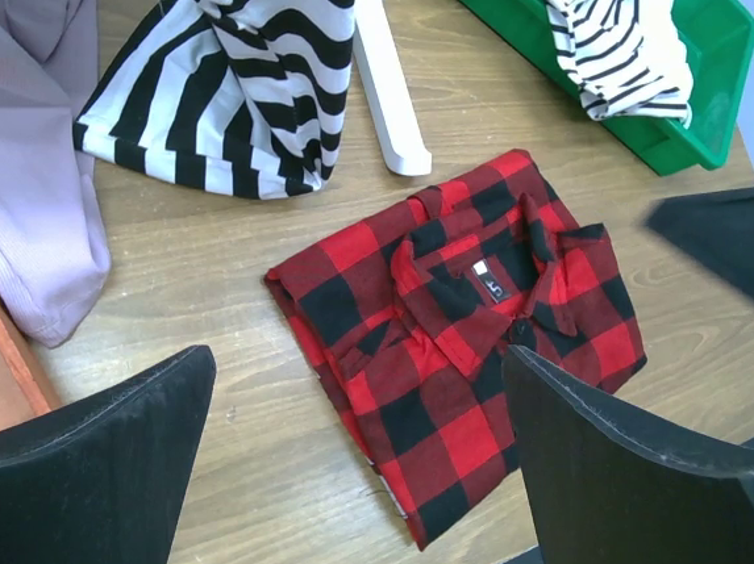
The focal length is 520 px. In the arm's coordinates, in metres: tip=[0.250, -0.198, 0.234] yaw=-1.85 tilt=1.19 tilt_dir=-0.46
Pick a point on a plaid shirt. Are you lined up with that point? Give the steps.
Plaid shirt: pixel (405, 305)
Going straight down, the gripper lands at: (236, 404)
Offset right in the picture ≈ 0.111 m
Offset up in the picture ≈ 0.071 m
Picture right, in the arm's axes = (cos(yaw), sin(yaw)) = (cos(-1.85), sin(-1.85)) = (-0.276, -0.961)
Picture up, in the arm's axes = (-sin(yaw), cos(yaw)) = (0.961, -0.276)
Move = offset right * picture right + offset up * picture up = 0.111 * (-0.276, -0.961) + 0.071 * (0.961, -0.276) = (0.038, -0.126) m
Goal = tip + move = (0.250, -0.198) + (0.038, -0.126) = (0.288, -0.324) m
Length of the move = sqrt(0.038^2 + (-0.126)^2) = 0.132 m
Lined up (within 0.02 m)? 0.132 >= 0.02, so no
